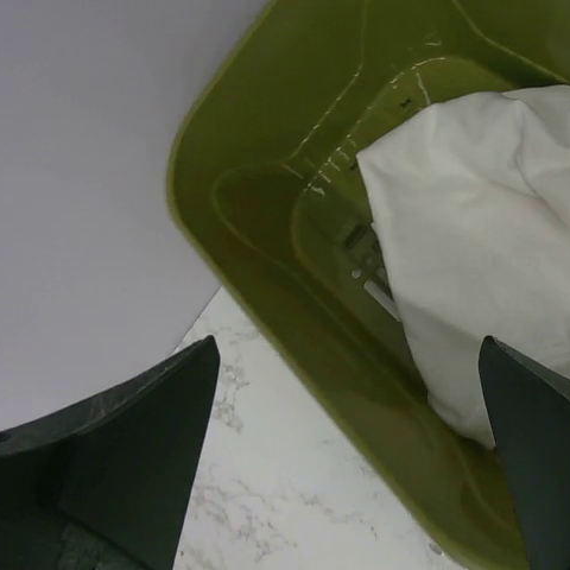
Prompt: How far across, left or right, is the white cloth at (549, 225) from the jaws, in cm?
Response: 14.2 centimeters right

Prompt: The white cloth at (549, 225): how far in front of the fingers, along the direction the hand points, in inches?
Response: 6.4 inches

